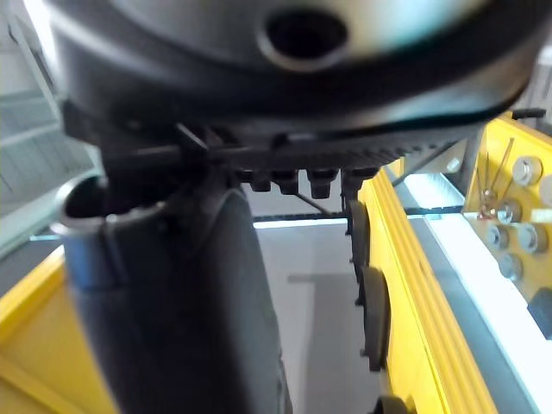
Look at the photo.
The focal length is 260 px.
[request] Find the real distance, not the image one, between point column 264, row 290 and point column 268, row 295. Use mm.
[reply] approx 8 mm
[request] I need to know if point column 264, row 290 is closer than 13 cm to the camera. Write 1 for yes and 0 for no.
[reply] 1
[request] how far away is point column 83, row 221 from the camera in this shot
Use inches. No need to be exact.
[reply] That's 2 in.
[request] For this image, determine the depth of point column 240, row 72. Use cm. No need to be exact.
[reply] 5 cm.
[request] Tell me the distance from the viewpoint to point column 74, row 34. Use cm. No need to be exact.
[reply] It's 4 cm away.
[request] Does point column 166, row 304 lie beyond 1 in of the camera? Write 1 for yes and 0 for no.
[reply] 1
